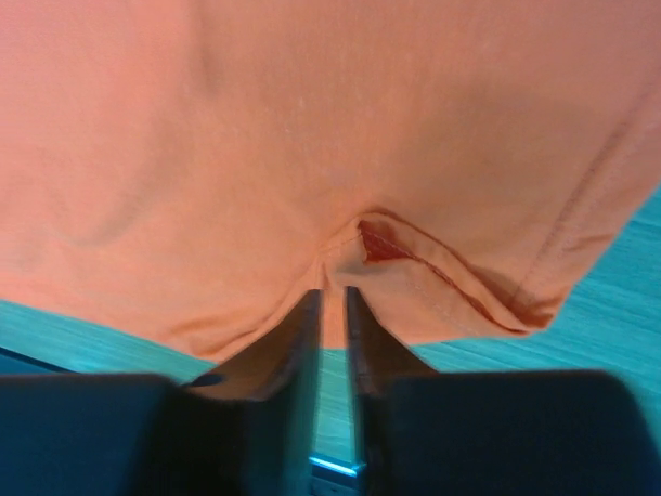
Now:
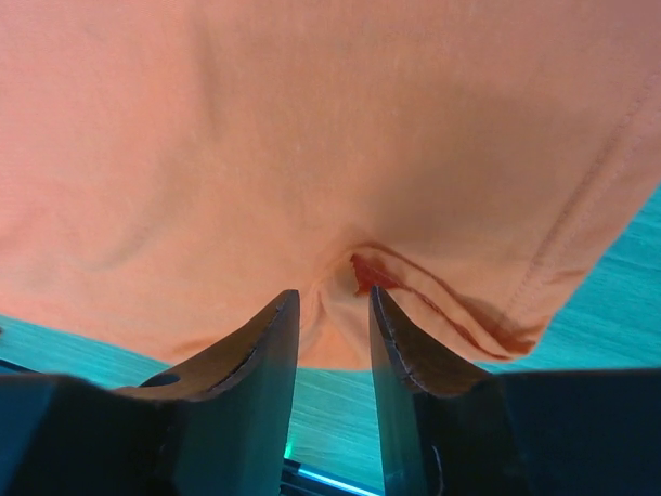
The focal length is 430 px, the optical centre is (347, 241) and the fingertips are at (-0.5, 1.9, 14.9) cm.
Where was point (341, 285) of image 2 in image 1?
[348, 254]
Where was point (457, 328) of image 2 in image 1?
[471, 301]
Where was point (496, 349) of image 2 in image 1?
[513, 323]
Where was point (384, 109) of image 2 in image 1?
[395, 55]
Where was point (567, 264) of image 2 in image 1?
[591, 228]
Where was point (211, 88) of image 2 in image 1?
[206, 35]
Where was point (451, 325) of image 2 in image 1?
[464, 298]
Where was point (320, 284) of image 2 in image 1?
[324, 255]
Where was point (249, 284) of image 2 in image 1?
[249, 258]
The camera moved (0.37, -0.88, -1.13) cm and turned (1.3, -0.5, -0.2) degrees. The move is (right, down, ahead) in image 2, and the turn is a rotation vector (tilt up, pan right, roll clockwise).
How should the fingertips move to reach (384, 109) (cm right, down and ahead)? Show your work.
In image 1: (395, 55)
Lens distortion: small
Without the rotation = (395, 55) rotated by (-1.3, 0.5, 0.2) degrees = (399, 66)
Disparity in y = 66 − 109 = -43 px
Pixels from centre = 66 − 241 = -175 px
Depth = (focal length × move down − pixels from centre × move ahead) ÷ disparity = (430 × (-0.88) − (-175) × (-1.13)) ÷ (-43) = (-378.4 − 197.75) ÷ (-43) = -576.15 ÷ (-43) = 13.4 cm
Right of the camera = (x − centre x) × depth ÷ focal length = (384 − 347) × 13.4 ÷ 430 = 1.2 cm
Down from the camera = (y − centre y) × depth ÷ focal length = (109 − 241) × 13.4 ÷ 430 = -4.1 cm
From the fingertips = (right, down, depth) − fingertips = (1.2, -4.1, 13.4) − (-0.5, 1.9, 14.9) = (1.7, -6.0, -1.5) cm
Would the fingertips close on that exact spot? no
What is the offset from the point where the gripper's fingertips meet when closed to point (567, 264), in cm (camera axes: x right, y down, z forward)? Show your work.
In image 1: (591, 228)
Lens distortion: small
Without the rotation = (591, 228) rotated by (-1.3, 0.5, 0.2) degrees = (596, 239)
Disparity in x = 596 − 567 = 29 px
Pixels from centre = 596 − 347 = 249 px
Depth = (focal length × move right − pixels from centre × move ahead) ÷ disparity = (430 × 0.37 − 249 × (-1.13)) ÷ 29 = (159.1 − (-281.37)) ÷ 29 = 440.47 ÷ 29 = 15.2 cm
Right of the camera = (x − centre x) × depth ÷ focal length = (567 − 347) × 15.2 ÷ 430 = 7.8 cm
Down from the camera = (y − centre y) × depth ÷ focal length = (264 − 241) × 15.2 ÷ 430 = 0.8 cm
From the fingertips = (right, down, depth) − fingertips = (7.8, 0.8, 15.2) − (-0.5, 1.9, 14.9) = (8.3, -1.1, 0.3) cm
Would the fingertips close on that exact spot? no
